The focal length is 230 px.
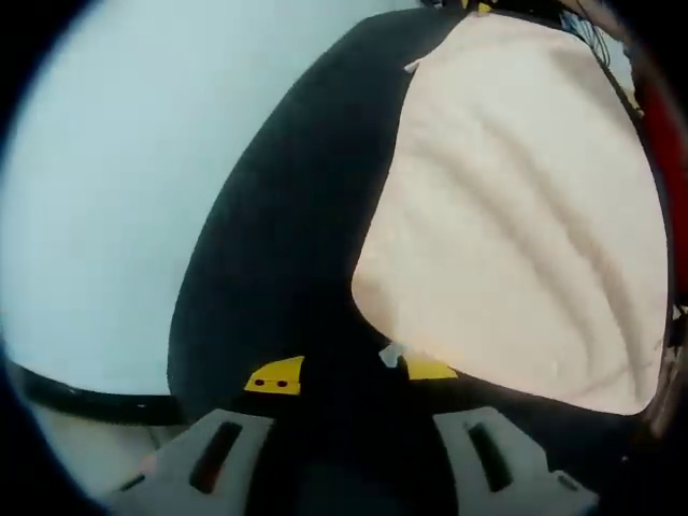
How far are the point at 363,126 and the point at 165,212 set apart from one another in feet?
1.129

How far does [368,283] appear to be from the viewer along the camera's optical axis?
6.78 inches

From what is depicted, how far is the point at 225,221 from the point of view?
12.69 inches

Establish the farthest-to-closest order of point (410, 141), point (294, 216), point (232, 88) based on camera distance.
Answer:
point (232, 88)
point (294, 216)
point (410, 141)

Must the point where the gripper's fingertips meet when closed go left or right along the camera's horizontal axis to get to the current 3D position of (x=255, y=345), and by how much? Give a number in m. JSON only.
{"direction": "left", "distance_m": 0.099}

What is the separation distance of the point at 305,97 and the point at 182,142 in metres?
0.237

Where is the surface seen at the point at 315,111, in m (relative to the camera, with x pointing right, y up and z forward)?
(-0.055, 0.229, 0.303)

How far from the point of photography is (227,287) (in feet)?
0.882

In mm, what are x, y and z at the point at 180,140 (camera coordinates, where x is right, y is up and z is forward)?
(-287, 197, 265)

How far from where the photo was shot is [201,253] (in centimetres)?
33.6

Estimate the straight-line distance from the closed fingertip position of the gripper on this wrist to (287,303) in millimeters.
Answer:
104

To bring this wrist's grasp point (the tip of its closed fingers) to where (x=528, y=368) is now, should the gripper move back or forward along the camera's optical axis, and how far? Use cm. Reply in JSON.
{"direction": "back", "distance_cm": 2.3}

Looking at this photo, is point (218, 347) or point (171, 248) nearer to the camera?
point (218, 347)

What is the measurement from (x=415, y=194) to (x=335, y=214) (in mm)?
78

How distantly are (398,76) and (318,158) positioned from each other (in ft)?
0.573

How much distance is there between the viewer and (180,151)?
274 mm

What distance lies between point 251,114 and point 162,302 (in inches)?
15.91

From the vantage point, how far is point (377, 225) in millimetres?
185

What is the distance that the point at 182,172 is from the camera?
293 mm

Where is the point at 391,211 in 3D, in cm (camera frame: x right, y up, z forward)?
(3.4, 3.8, 18.3)

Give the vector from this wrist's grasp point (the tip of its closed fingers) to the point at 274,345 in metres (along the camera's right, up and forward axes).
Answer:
(-0.072, -0.036, 0.079)

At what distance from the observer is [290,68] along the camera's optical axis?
370 mm

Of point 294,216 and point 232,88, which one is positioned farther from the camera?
point 232,88

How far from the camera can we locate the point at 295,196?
0.836 ft

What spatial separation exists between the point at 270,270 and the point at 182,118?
31.7cm

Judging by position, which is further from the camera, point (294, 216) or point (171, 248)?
point (171, 248)

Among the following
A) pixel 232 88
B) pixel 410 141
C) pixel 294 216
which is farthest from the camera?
pixel 232 88
